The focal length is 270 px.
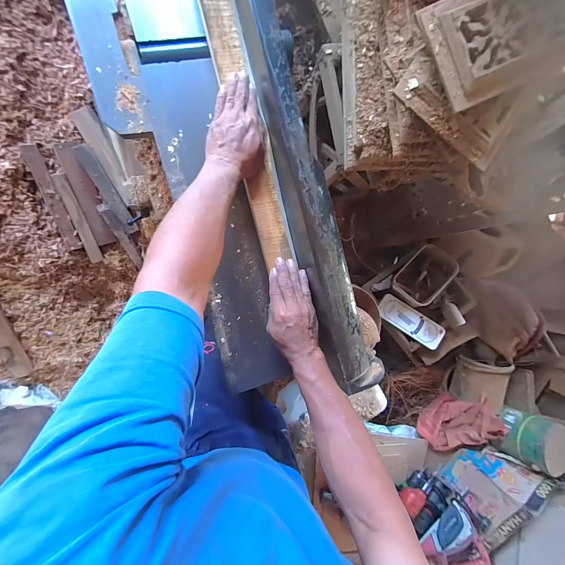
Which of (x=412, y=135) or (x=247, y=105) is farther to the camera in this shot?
(x=412, y=135)

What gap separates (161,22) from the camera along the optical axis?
1.556 ft

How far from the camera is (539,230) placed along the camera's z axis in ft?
3.512

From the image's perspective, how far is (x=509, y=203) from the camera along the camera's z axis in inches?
44.90

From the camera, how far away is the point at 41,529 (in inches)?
5.07

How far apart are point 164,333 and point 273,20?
48.9cm

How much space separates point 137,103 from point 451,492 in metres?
1.468

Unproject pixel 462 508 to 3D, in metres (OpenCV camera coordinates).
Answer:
(0.613, 0.771, 0.935)

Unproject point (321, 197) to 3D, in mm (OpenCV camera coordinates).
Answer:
(63, -139, 444)

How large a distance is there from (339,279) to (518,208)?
44.35 inches

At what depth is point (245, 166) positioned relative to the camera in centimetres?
43.7

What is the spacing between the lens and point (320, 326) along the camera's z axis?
1.604ft

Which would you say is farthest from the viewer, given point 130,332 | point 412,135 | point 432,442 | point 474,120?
point 432,442

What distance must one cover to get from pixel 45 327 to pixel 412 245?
153.2 cm

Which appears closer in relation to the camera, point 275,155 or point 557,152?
point 275,155

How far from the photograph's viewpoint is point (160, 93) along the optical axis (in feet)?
1.568

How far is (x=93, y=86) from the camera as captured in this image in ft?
1.500

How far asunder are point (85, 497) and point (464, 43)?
63.1 cm

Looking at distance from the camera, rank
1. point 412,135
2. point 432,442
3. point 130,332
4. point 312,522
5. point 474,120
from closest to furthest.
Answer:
1. point 130,332
2. point 312,522
3. point 474,120
4. point 412,135
5. point 432,442

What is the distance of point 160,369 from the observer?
206mm

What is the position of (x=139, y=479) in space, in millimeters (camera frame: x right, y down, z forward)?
(-85, 117, 162)

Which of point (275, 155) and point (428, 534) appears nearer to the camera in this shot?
point (275, 155)

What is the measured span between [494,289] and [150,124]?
4.137ft
